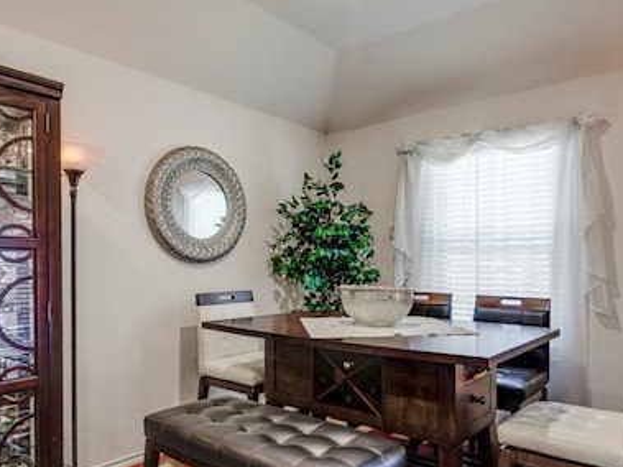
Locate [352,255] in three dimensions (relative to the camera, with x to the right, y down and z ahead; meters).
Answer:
(0.33, 0.18, 3.86)

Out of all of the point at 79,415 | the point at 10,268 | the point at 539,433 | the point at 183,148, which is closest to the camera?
the point at 539,433

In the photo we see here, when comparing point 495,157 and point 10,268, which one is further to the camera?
point 495,157

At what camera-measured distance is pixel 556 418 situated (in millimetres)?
1877

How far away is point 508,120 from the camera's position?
11.6ft

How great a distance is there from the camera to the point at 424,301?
338cm

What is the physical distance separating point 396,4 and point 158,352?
8.73 feet

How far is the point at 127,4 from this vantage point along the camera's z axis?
2.90m

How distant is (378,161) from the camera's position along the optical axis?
4.29 metres

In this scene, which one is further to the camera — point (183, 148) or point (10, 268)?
point (183, 148)

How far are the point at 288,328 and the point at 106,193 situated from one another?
4.73ft

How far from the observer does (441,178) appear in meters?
3.85

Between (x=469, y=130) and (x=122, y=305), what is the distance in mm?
2693

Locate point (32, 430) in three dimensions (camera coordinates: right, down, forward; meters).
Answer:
(-1.21, 0.86, 2.21)

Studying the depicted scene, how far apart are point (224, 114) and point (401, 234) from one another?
1.63 meters

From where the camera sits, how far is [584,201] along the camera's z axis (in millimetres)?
3074

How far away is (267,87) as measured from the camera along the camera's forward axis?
3.88 m

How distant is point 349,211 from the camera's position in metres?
3.92

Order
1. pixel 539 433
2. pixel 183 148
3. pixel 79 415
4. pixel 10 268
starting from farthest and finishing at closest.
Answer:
pixel 183 148 → pixel 79 415 → pixel 10 268 → pixel 539 433

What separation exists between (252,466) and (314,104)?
10.7 feet

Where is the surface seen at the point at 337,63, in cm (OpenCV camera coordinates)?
(22, -131, 400)

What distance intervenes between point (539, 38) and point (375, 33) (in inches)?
42.1

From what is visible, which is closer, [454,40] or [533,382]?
[533,382]
